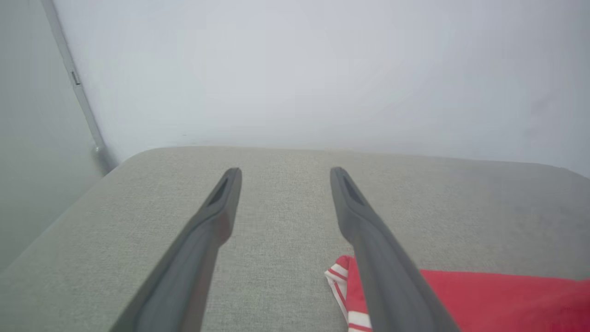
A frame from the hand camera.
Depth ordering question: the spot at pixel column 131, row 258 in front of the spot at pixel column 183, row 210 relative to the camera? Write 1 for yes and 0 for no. 1
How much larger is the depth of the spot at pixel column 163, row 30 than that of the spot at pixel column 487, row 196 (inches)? about 7.1 inches
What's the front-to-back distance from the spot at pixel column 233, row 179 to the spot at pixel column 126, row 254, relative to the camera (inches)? about 6.5 inches
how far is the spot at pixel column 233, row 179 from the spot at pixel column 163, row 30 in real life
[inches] about 26.0 inches
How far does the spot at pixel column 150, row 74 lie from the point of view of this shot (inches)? about 24.7 inches
